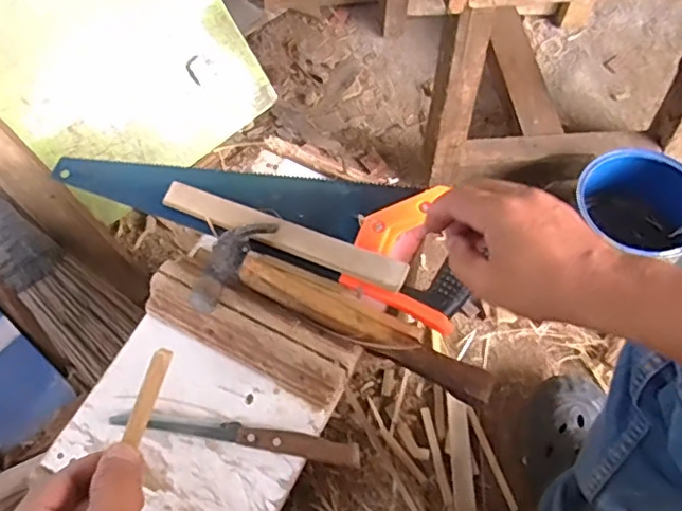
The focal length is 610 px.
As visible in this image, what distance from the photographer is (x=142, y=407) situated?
1.078 feet

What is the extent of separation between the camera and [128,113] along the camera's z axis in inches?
31.10

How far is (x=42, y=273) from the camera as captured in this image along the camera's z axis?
67.2 cm

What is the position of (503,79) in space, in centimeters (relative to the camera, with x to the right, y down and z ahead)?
(24.8, -27.0, 94.3)

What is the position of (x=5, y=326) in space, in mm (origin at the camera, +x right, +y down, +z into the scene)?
(-414, 88, 741)

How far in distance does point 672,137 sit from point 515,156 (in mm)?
211

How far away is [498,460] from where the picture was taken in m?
0.751

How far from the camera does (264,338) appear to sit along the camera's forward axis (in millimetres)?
478

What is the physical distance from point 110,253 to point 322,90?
43.6 cm

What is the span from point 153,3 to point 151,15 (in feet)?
0.048

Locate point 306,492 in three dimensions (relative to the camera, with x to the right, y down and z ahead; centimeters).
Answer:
(-4.1, 27.8, 72.9)

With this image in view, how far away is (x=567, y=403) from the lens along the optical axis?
72.5 cm

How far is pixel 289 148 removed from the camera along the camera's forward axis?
58.0 centimetres

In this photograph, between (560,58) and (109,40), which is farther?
(560,58)

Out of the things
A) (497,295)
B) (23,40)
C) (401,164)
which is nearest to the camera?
(497,295)

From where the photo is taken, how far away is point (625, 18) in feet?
3.469

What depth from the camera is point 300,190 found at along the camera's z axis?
0.557 meters

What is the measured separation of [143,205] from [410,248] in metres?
0.252

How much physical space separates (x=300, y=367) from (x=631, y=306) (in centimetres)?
23.8

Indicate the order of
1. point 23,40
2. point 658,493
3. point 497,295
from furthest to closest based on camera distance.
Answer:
point 23,40 → point 658,493 → point 497,295

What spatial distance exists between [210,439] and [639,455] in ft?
1.167

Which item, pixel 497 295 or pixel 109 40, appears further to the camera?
pixel 109 40

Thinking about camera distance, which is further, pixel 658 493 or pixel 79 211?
pixel 79 211
